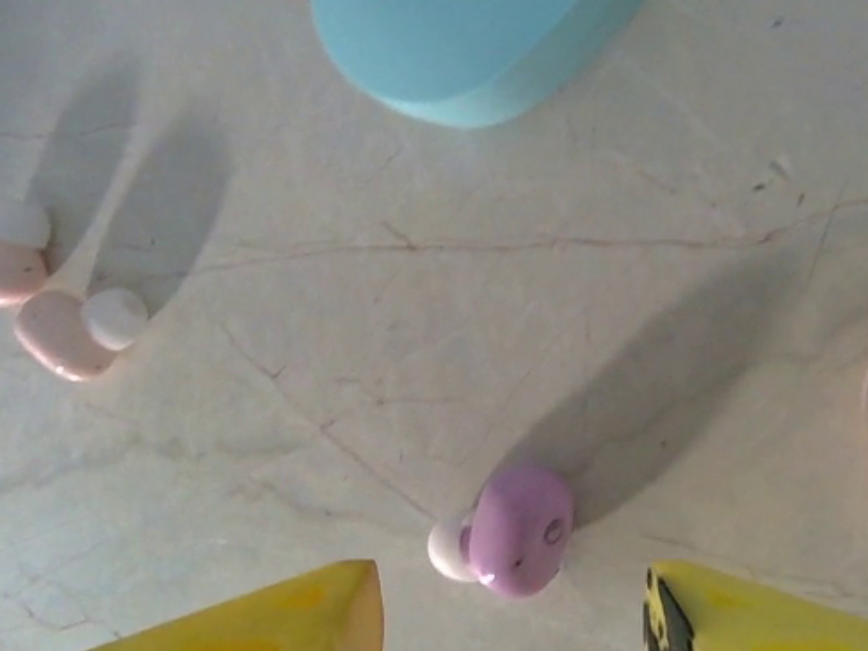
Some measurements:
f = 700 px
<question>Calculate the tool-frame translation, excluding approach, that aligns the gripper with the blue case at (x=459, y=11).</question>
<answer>Left: 7 millimetres, then up: 70 millimetres</answer>
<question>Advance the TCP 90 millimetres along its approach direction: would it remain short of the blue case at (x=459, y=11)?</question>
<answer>No</answer>
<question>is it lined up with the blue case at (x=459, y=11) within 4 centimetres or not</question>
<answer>No</answer>
